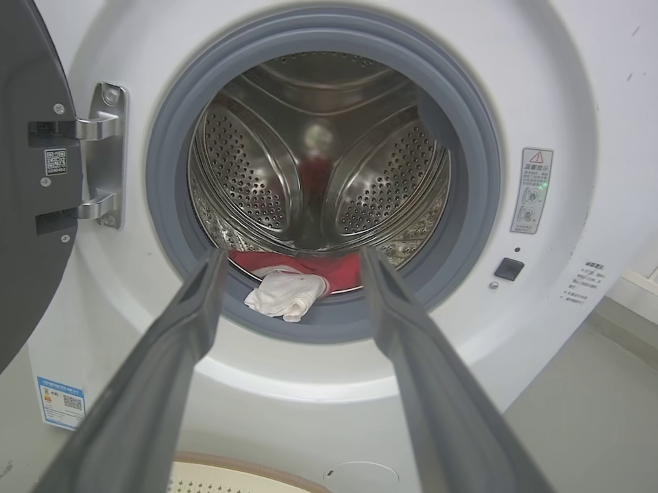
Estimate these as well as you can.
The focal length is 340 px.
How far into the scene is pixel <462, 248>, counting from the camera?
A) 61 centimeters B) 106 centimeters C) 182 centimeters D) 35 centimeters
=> D
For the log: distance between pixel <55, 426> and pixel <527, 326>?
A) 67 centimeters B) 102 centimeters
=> A
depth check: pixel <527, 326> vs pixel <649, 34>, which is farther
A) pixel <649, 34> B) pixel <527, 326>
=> B
